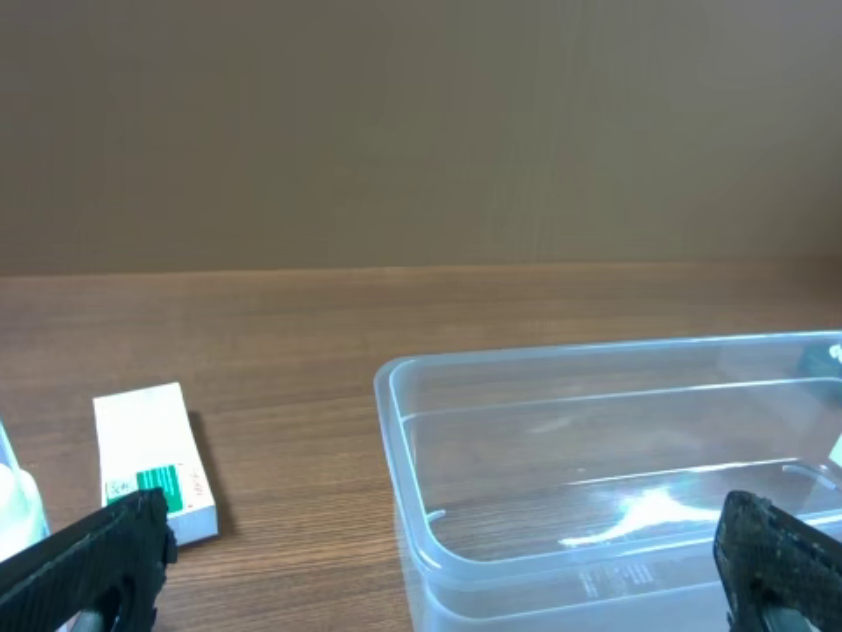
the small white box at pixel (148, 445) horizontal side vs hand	left
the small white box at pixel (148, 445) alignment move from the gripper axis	16.9 cm to the left, 13.3 cm down
